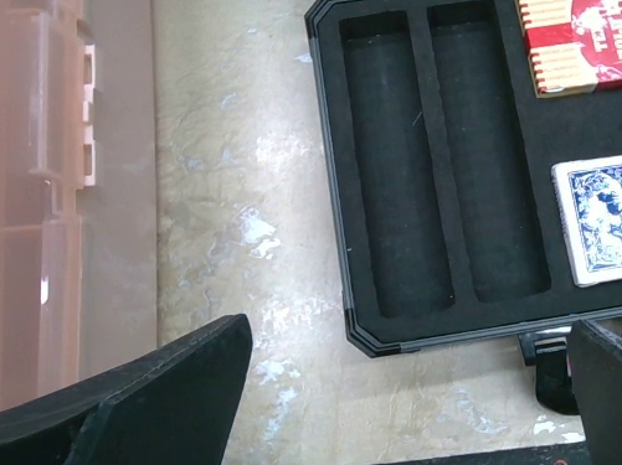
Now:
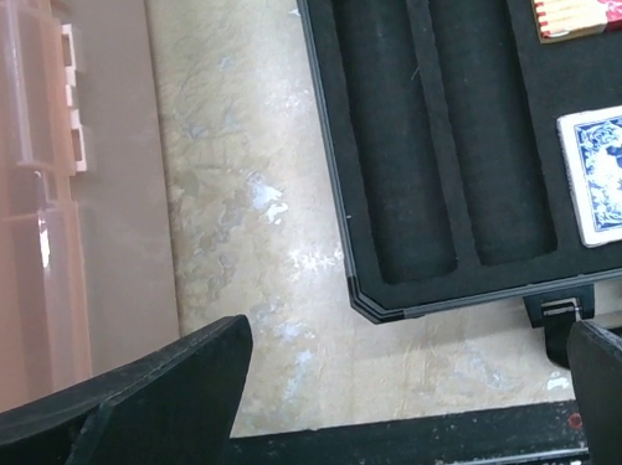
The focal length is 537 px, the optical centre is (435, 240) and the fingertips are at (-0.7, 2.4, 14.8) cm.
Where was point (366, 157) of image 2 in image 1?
[367, 194]
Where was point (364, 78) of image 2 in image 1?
[366, 121]
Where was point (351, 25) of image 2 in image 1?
[357, 72]
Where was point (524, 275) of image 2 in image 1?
[519, 313]
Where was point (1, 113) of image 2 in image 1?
[17, 122]
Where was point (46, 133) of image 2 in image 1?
[59, 145]
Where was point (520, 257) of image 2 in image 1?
[514, 295]
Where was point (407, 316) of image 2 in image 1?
[403, 351]
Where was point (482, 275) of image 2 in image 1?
[478, 312]
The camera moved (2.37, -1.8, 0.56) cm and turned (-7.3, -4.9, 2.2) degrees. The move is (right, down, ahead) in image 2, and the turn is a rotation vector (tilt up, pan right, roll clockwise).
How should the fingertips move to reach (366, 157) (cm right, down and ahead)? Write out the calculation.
Same point in image 1: (367, 194)
Lens distortion: small
Without the rotation = (367, 194) rotated by (7.3, 4.9, -2.2) degrees = (409, 126)
Disparity in x = 409 - 366 = 43 px
Pixels from centre = 409 - 435 = -26 px
Depth = (focal length * move right - pixels from centre * move ahead) / disparity = (537 * 2.37 - (-26) * 0.56) / 43 = (1272.69 - (-14.56)) / 43 = 1287.25 / 43 = 29.9 cm
Right of the camera = (x - centre x) * depth / focal length = (366 - 435) * 29.9 / 537 = -3.8 cm
Down from the camera = (y - centre y) * depth / focal length = (157 - 240) * 29.9 / 537 = -4.6 cm
Offset = (right, down, depth) - fingertips = (-3.8, -4.6, 29.9) - (-0.7, 2.4, 14.8) = (-3.1, -7.0, 15.1) cm
Would the fingertips close on that exact spot? no
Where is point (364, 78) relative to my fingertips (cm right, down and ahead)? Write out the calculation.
Same point in image 1: (366, 121)
Lens distortion: small
Without the rotation = (366, 121) rotated by (7.3, 4.9, -2.2) degrees = (405, 50)
Disparity in x = 405 - 364 = 41 px
Pixels from centre = 405 - 435 = -30 px
Depth = (focal length * move right - pixels from centre * move ahead) / disparity = (537 * 2.37 - (-30) * 0.56) / 41 = (1272.69 - (-16.8)) / 41 = 1289.49 / 41 = 31.5 cm
Right of the camera = (x - centre x) * depth / focal length = (364 - 435) * 31.5 / 537 = -4.2 cm
Down from the camera = (y - centre y) * depth / focal length = (78 - 240) * 31.5 / 537 = -9.5 cm
Offset = (right, down, depth) - fingertips = (-4.2, -9.5, 31.5) - (-0.7, 2.4, 14.8) = (-3.5, -11.9, 16.7) cm
Would the fingertips close on that exact spot? no
